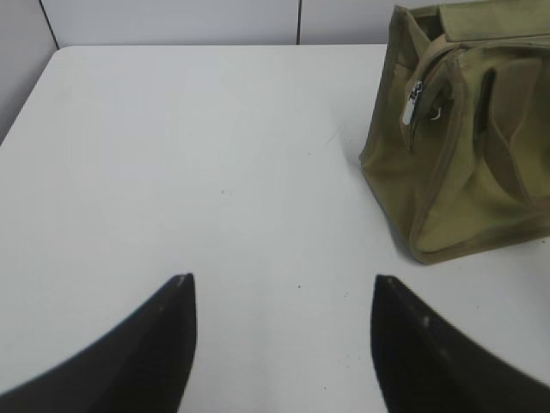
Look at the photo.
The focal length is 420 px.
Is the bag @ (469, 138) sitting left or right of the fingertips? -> right
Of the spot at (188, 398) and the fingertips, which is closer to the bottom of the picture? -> the spot at (188, 398)
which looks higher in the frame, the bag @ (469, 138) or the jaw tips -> the bag @ (469, 138)
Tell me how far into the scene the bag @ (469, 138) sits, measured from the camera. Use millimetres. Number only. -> 321
